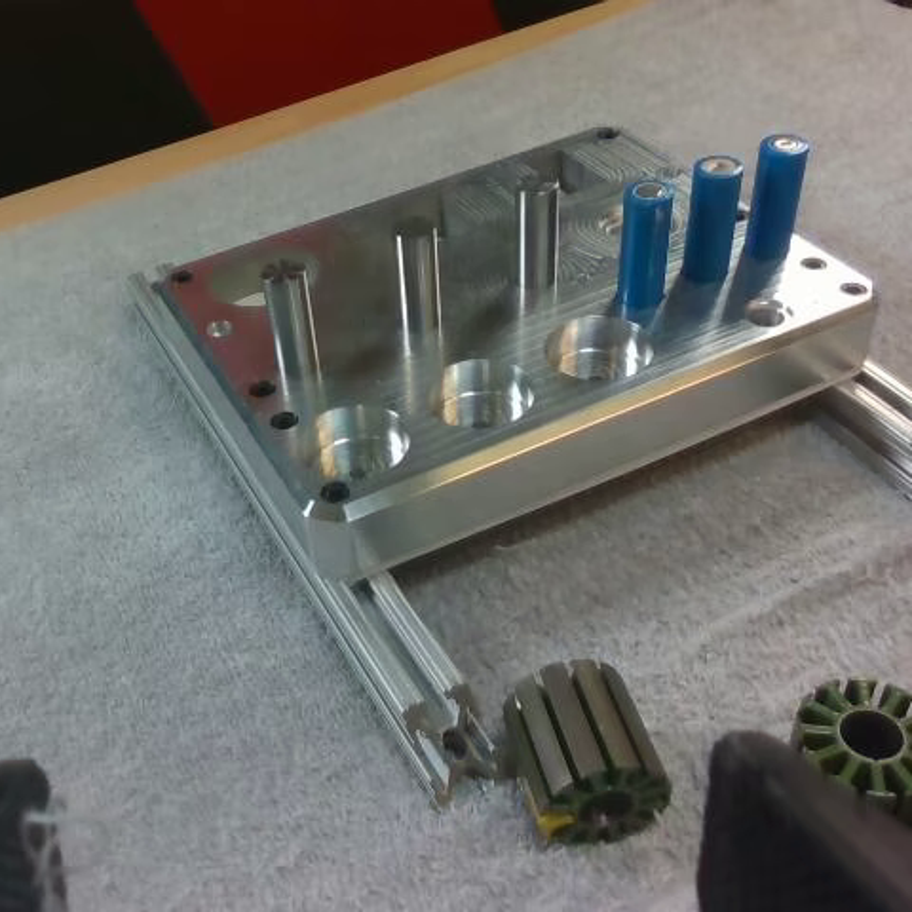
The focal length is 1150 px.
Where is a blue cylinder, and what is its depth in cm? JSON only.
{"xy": [783, 152], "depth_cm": 43.8}
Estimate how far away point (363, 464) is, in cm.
41.3
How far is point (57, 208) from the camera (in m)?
0.696
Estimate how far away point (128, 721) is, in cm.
40.6
